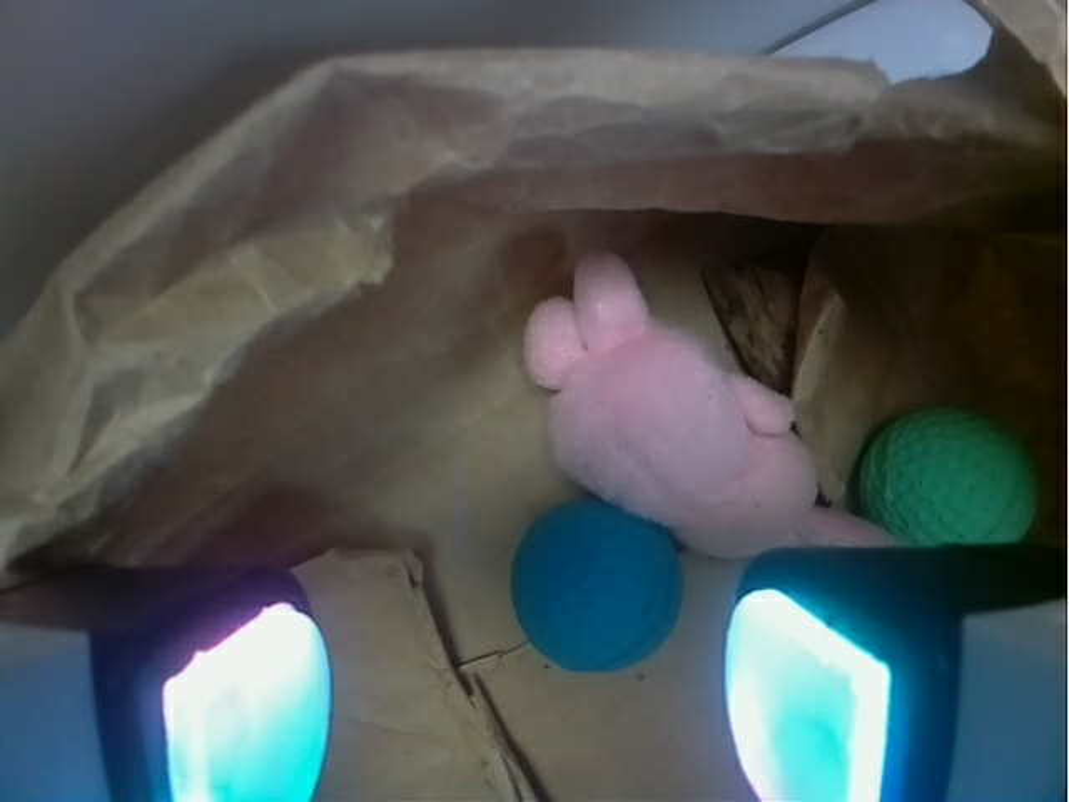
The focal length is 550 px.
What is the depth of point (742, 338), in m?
0.133
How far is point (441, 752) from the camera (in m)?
0.144
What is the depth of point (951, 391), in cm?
13.5
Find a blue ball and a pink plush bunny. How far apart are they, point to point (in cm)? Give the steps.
Blue ball: at (597, 587), depth: about 11.5 cm
Pink plush bunny: at (668, 428), depth: about 10.4 cm
Gap across the image: about 3.6 cm
Depth gap = 11.5 - 10.4 = 1.1 cm
Total distance = sqrt(gap across the image^2 + depth gap^2) = sqrt(3.6^2 + 1.1^2) = 3.8 cm
